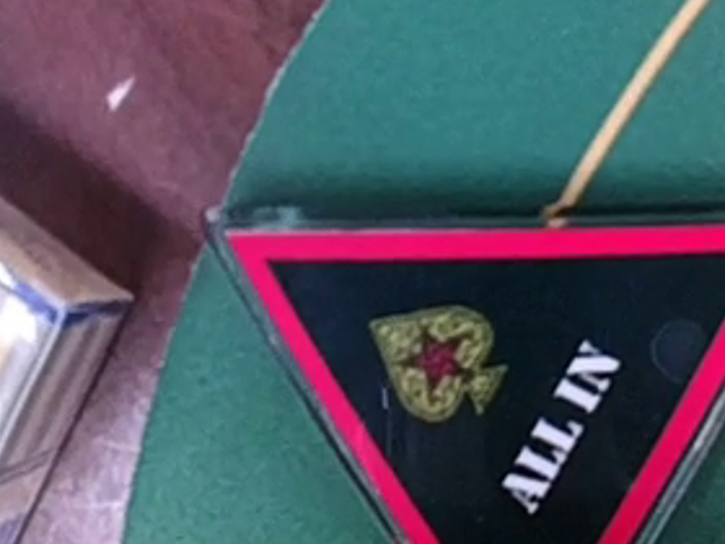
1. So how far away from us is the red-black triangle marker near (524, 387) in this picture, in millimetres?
89
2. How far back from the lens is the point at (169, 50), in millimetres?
107
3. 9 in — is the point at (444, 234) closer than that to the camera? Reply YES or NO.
YES
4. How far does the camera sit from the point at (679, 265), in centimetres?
8.6
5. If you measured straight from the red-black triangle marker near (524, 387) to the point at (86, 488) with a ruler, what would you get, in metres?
0.060
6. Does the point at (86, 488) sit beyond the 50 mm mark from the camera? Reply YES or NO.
YES
